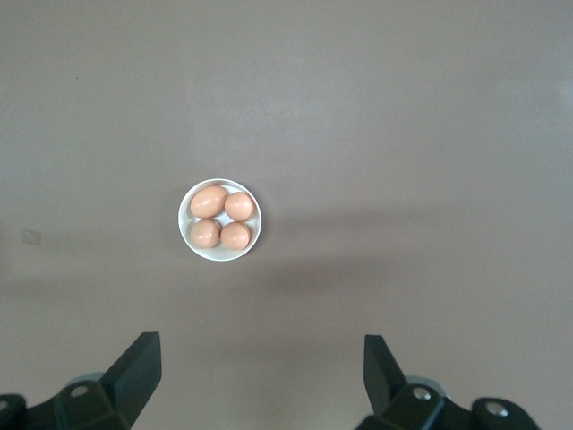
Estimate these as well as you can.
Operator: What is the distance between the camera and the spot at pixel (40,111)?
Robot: Approximately 51.7 cm.
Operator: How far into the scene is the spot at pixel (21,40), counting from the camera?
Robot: Approximately 50.0 cm.
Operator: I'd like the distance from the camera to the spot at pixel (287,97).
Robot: Approximately 50.6 cm.
